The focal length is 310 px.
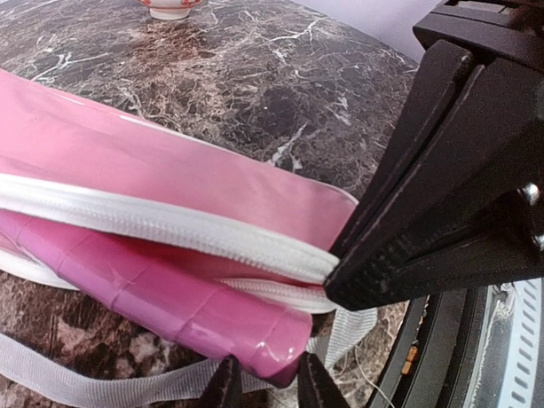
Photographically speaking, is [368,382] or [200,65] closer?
[368,382]

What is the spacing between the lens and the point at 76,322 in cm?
10.8

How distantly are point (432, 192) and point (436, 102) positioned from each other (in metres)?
0.023

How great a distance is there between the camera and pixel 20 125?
0.132 metres

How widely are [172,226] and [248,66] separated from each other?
0.748 ft

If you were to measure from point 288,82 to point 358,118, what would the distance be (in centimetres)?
6.9

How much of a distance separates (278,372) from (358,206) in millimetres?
58

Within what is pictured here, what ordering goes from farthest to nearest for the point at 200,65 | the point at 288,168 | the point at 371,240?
1. the point at 200,65
2. the point at 288,168
3. the point at 371,240

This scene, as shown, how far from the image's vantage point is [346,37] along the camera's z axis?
0.380 metres

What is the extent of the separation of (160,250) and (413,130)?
9.0 centimetres

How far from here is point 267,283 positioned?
10.9cm

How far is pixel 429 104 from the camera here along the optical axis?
2.56 inches

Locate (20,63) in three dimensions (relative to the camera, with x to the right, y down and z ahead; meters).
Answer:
(-0.245, -0.139, 0.204)

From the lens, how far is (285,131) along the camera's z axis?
214mm

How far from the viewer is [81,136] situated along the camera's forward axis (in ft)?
0.488

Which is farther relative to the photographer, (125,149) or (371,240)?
(125,149)

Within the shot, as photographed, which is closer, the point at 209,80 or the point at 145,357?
the point at 145,357

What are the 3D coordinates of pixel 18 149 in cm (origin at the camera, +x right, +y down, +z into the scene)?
(-13.4, -2.9, 12.0)

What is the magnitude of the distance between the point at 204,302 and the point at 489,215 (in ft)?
0.287

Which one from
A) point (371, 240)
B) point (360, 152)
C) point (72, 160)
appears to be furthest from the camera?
point (360, 152)

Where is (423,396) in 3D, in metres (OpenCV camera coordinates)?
(0.078, 0.097, 0.121)

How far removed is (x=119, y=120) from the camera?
17.3 centimetres

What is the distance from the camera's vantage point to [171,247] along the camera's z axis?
104 millimetres
